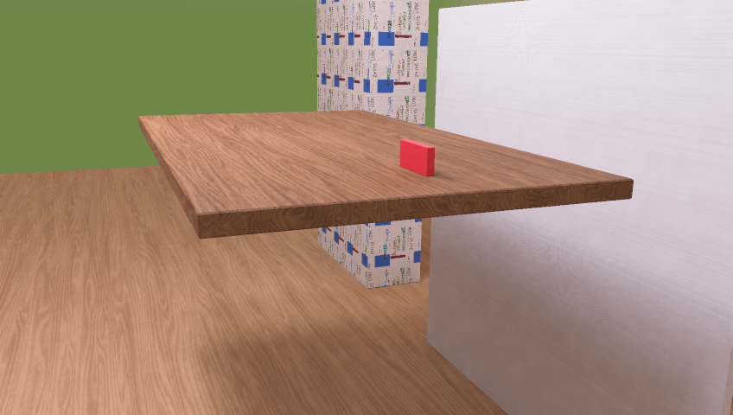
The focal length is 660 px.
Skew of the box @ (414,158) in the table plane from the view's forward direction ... 23 degrees
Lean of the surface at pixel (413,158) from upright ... 0 degrees
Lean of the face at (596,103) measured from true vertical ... 0 degrees
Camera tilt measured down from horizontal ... 14 degrees
